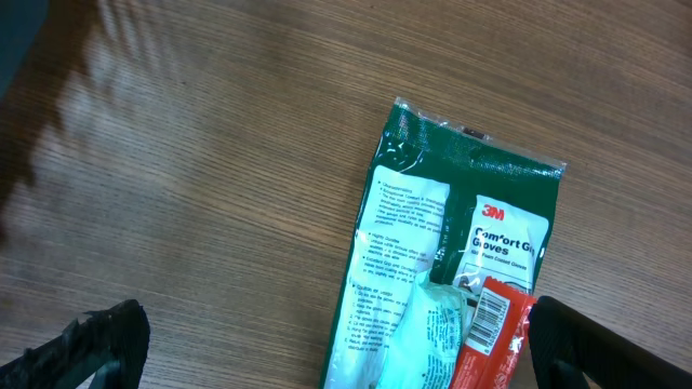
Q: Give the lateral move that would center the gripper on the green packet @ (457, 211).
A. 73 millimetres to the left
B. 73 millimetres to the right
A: B
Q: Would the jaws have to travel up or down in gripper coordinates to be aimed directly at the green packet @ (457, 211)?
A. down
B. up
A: A
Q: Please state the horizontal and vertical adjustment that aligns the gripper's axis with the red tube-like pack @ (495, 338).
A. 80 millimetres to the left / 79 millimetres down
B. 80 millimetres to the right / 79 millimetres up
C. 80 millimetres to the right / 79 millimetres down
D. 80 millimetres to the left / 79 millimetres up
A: C
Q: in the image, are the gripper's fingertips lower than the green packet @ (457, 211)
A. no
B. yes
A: B
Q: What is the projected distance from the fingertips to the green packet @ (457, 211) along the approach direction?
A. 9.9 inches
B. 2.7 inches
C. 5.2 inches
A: C
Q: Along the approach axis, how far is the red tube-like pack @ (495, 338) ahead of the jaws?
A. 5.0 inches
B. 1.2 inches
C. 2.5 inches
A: C
